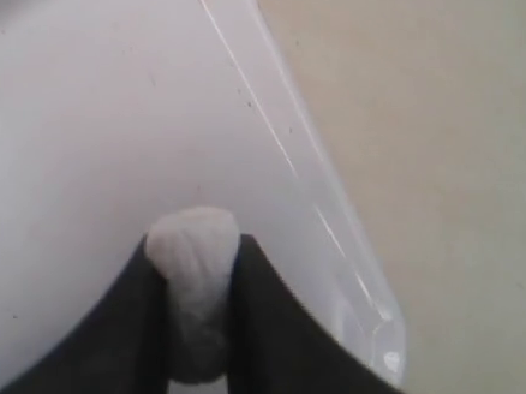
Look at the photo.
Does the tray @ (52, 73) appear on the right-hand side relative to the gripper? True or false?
false
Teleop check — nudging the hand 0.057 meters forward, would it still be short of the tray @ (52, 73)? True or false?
true
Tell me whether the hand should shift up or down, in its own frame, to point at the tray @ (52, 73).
up
